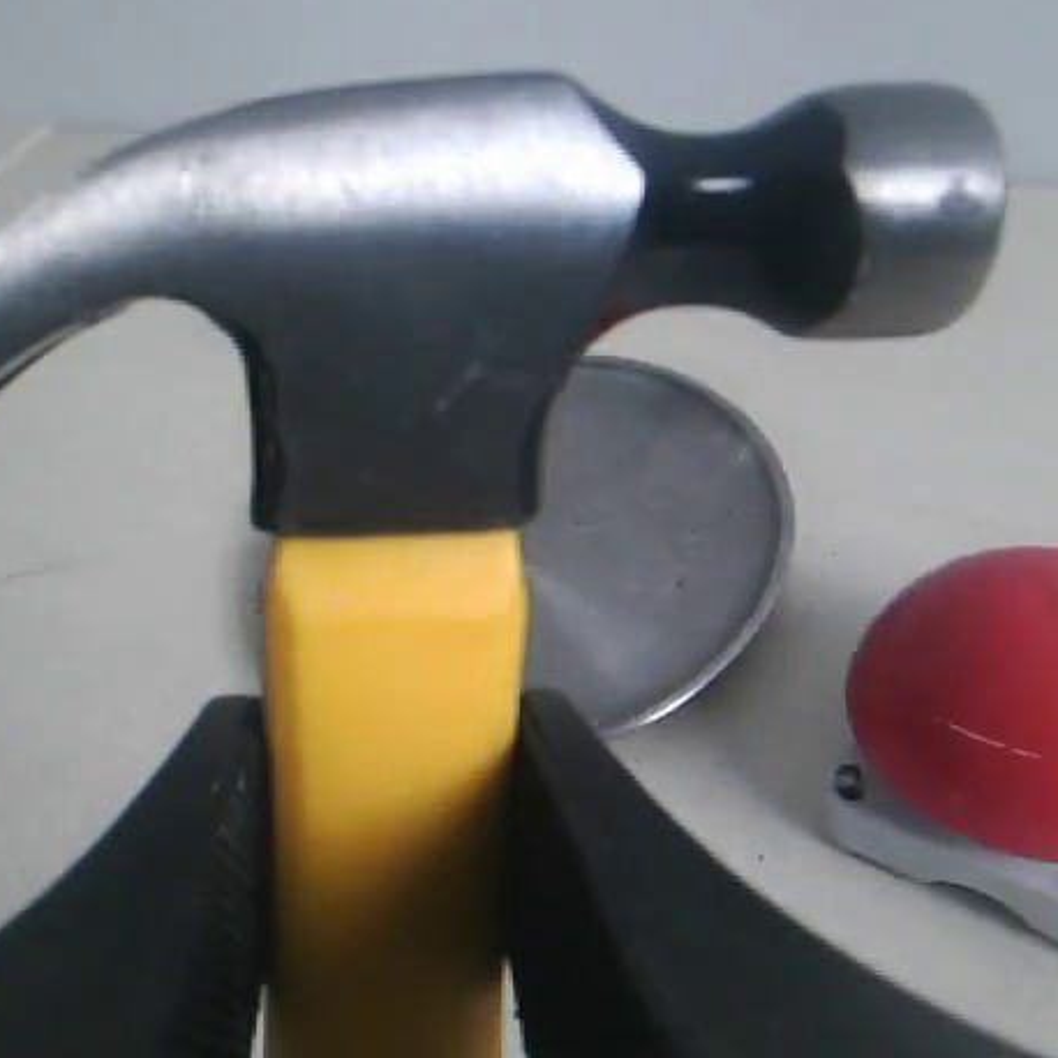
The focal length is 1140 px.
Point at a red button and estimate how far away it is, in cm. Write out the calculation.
Position in the image: (999, 694)
Endpoints: (972, 555), (972, 890)
Size in the image = 890 - 555 = 335 px
Actual size ≈ 8.6 cm
Distance = focal length × actual size / size in the image = 1140 × 8.6 / 335 = 29.3 cm
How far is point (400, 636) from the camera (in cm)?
10.0
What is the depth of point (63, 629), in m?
0.488
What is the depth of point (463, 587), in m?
0.100
